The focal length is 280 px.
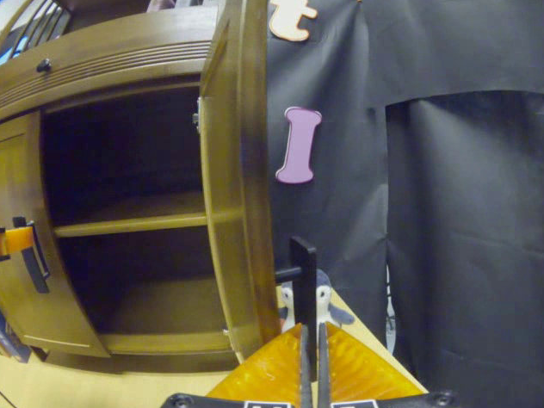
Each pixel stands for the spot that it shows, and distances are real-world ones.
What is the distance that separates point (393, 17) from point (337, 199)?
0.847 meters

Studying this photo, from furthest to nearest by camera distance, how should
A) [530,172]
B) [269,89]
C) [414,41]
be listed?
[269,89], [414,41], [530,172]

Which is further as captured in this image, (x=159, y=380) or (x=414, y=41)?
(x=414, y=41)

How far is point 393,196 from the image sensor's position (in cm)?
97.0

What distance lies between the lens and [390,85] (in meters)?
0.797

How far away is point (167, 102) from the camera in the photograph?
17.91 inches

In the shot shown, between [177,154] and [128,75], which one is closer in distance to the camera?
[128,75]

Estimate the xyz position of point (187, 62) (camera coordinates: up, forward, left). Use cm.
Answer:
(21.9, 32.1, 12.3)

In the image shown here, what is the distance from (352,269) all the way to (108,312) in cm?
99.4

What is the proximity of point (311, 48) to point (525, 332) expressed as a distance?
4.183 feet

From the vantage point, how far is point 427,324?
0.690m

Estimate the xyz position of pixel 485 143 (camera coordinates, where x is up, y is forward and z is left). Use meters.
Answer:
(0.166, 0.473, -0.471)

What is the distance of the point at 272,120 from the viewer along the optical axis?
3.249 feet

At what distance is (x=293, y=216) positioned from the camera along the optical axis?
110.1cm

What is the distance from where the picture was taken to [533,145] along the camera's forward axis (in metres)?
0.355

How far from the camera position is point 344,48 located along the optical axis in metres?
0.964

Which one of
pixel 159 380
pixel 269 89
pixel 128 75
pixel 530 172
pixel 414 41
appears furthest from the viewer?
pixel 269 89

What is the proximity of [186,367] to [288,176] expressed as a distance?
814 mm

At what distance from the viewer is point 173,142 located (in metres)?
0.619

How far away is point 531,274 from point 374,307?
931mm

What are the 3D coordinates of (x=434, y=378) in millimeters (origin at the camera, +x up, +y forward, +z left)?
(-653, 617, -512)

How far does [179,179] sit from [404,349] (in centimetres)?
102.6

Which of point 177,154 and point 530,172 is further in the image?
point 177,154
